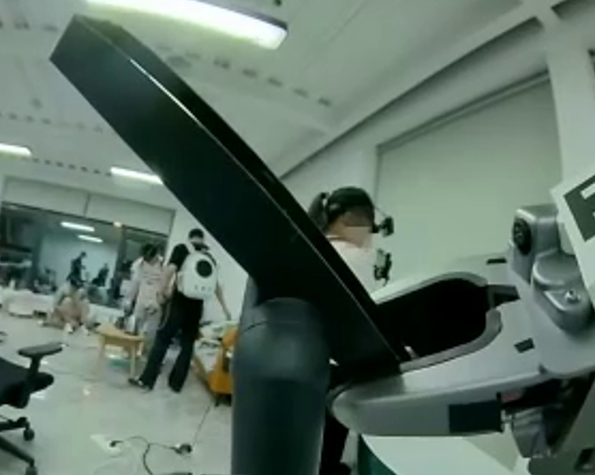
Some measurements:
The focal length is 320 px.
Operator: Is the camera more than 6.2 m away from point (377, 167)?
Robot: No.
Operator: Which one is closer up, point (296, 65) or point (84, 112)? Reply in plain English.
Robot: When point (296, 65) and point (84, 112) are compared by distance to the camera, the closer is point (296, 65).
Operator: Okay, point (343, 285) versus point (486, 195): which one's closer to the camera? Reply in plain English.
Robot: Of the two, point (343, 285) and point (486, 195), the one nearest the camera is point (343, 285).
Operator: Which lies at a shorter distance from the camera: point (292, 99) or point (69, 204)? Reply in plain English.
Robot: Comparing how far point (292, 99) and point (69, 204) are from the camera, the nearer is point (292, 99).
